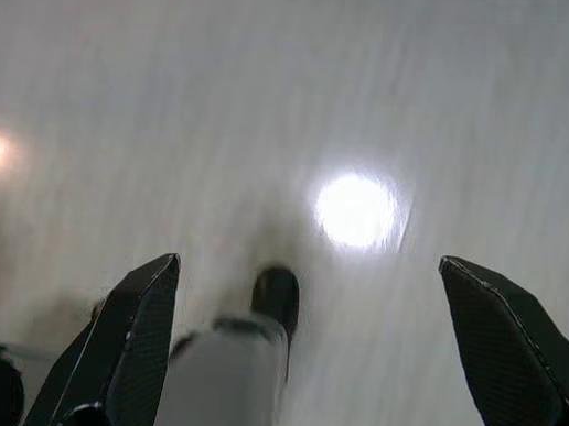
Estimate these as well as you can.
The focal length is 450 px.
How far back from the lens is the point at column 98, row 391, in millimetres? The camera is 68 mm from the point at column 98, row 391.
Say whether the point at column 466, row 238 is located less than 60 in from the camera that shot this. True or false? True
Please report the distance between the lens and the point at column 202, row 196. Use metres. Depth: 0.682 m.
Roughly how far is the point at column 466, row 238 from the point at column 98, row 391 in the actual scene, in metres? Just about 0.658 m.
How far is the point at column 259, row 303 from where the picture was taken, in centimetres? Roughly 62.4 cm.
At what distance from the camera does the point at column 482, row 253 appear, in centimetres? Its depth is about 65.6 cm.
